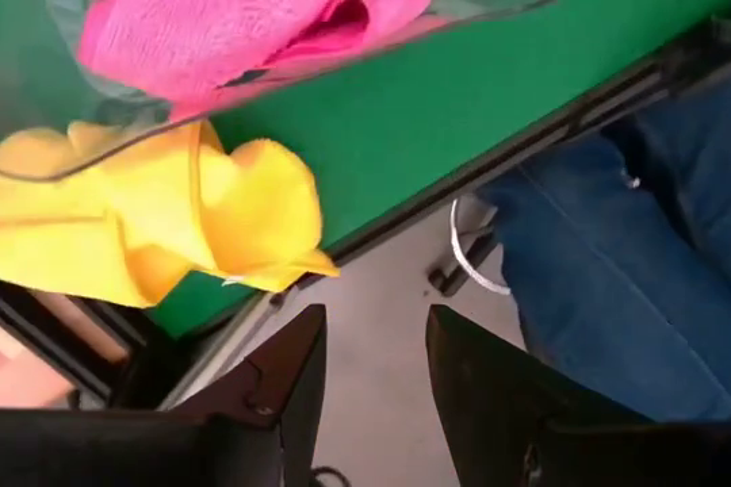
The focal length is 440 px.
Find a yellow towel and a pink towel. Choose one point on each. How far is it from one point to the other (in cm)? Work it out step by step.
Yellow towel: at (179, 209), depth ~ 22.4 cm
Pink towel: at (171, 46), depth ~ 17.3 cm
Gap in the image plane ~ 6.2 cm
Depth gap = 22.4 - 17.3 = 5.1 cm
Straight-line distance = sqrt(gap in the image plane**2 + depth gap**2) = sqrt(6.2**2 + 5.1**2) = 8.0 cm
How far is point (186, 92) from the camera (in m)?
0.189
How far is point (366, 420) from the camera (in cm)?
161.3
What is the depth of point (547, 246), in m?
0.480
